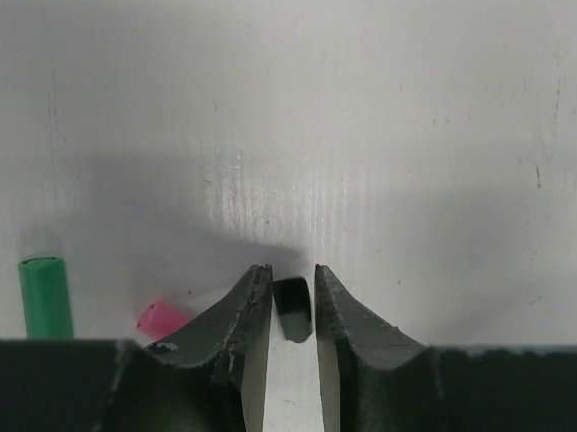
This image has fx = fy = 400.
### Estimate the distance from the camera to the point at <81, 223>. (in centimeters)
roughly 12.7 centimeters

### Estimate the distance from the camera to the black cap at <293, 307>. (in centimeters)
roughly 13.8 centimeters

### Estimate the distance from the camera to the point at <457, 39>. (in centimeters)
roughly 17.1 centimeters

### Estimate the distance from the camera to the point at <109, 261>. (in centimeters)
roughly 13.1 centimeters

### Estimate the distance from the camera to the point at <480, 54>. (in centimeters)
roughly 17.7 centimeters

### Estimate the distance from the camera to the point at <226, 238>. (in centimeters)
roughly 14.5 centimeters

